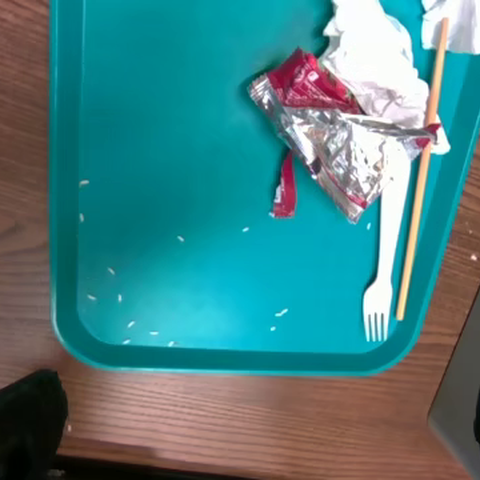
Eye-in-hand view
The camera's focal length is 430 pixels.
**what's the side-to-side gap from the fingers to the foil wrapper**
From here, 0.05 m to the right.

**how far is the foil wrapper in front of gripper along the direction its pointing**
0.22 m in the pointing direction.

